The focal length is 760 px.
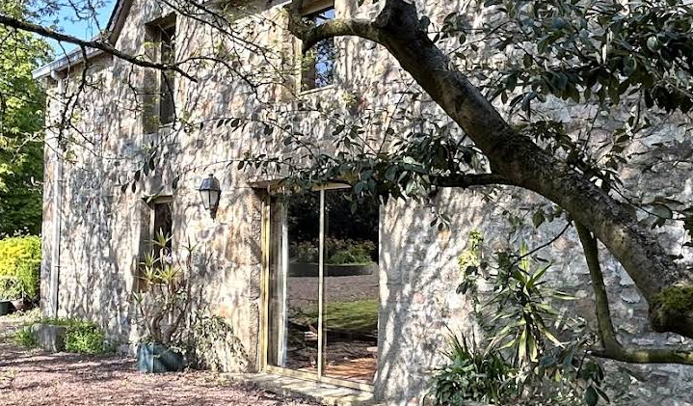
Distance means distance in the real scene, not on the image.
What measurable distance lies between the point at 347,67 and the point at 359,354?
9.80 ft

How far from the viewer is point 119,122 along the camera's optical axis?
11558mm

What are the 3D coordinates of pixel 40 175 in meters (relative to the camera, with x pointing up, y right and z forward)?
(0.79, -9.06, 22.42)

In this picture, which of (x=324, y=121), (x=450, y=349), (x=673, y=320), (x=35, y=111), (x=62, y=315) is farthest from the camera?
(x=35, y=111)

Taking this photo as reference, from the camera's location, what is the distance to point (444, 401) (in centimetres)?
550

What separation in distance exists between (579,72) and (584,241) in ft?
1.78

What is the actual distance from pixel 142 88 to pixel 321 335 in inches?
183

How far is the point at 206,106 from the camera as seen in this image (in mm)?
9735

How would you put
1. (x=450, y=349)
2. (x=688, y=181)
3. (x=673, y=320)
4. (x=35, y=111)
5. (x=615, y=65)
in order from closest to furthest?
1. (x=673, y=320)
2. (x=615, y=65)
3. (x=688, y=181)
4. (x=450, y=349)
5. (x=35, y=111)

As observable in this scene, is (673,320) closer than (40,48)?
Yes

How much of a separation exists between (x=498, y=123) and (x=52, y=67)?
11.4 meters

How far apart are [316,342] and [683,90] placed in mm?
6430

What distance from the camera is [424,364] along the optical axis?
661 centimetres

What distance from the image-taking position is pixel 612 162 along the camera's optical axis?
9.75ft

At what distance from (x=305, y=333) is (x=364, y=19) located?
21.3ft

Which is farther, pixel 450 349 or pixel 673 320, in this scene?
pixel 450 349

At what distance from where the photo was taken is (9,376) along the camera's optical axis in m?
8.54

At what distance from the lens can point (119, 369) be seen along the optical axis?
9.28m

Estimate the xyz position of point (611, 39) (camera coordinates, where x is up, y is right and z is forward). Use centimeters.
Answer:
(52, 84, 241)

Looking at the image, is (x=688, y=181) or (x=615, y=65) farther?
(x=688, y=181)

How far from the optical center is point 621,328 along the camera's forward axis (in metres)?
5.16

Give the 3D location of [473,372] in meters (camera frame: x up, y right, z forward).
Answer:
(-1.25, 0.94, 5.54)

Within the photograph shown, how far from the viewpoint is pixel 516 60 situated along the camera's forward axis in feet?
13.9
